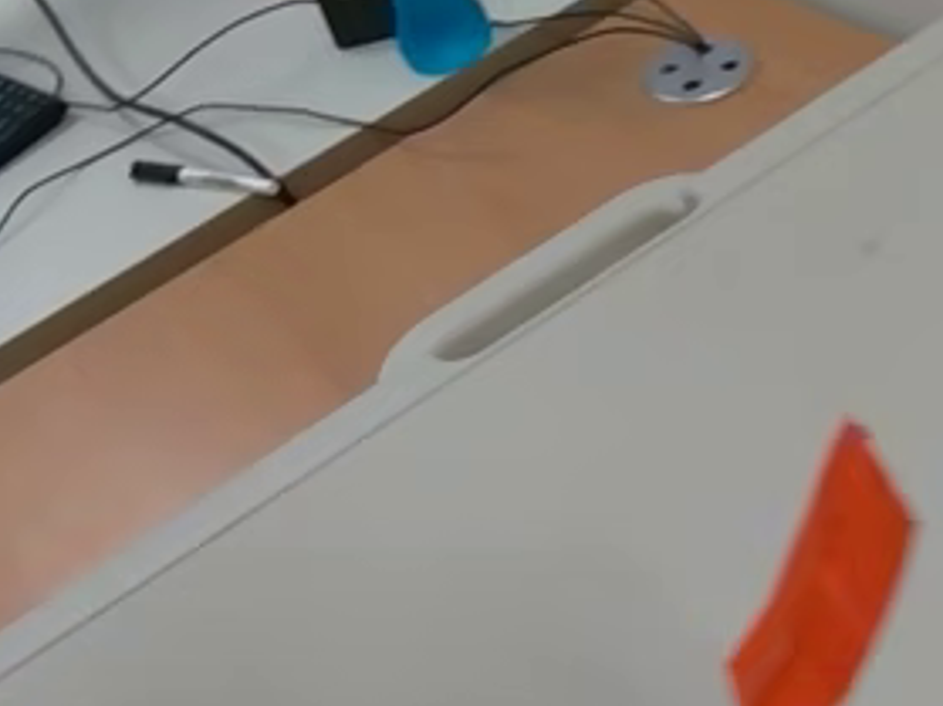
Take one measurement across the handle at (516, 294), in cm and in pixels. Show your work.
True size ≈ 12.6 cm
Edges: (384, 380), (693, 181)
Apparent size = sqrt((693 - 384)^2 + (380 - 181)^2) = 368 px
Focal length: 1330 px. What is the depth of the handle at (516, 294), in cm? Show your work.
Depth = focal length * true size / apparent size = 1330 * 12.6 / 368 = 45.5 cm
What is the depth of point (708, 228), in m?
0.430
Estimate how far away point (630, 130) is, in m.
0.870
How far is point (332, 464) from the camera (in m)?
0.398
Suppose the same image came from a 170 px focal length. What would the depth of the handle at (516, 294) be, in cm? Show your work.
Depth = focal length * true size / apparent size = 170 * 12.6 / 368 = 5.8 cm
